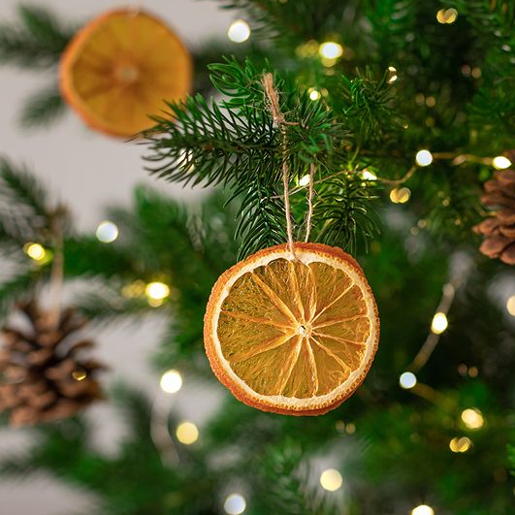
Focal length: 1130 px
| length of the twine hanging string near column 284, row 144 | 6.9 centimeters. |
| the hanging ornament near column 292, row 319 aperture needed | 6.7 centimeters. |
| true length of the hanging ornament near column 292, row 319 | 13.1 centimeters. |
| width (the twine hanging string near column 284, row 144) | 1.1 centimeters. |
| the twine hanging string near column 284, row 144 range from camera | 43.2 centimeters. |
